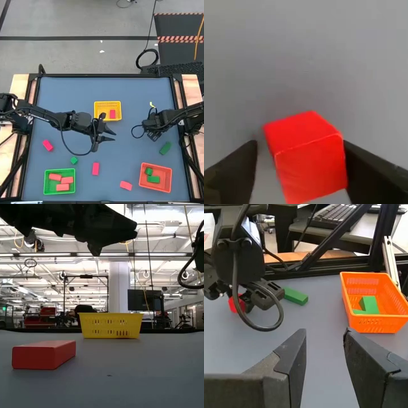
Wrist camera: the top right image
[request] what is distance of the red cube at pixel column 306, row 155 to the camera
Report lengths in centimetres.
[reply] 7.8
